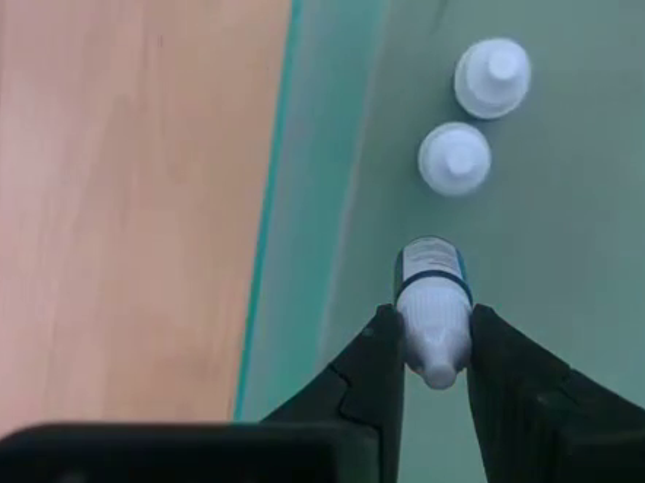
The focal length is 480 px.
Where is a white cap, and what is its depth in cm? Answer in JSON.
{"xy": [454, 158], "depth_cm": 13.5}
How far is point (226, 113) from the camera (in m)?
0.149
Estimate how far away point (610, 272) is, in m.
0.151
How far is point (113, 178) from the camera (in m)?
0.157
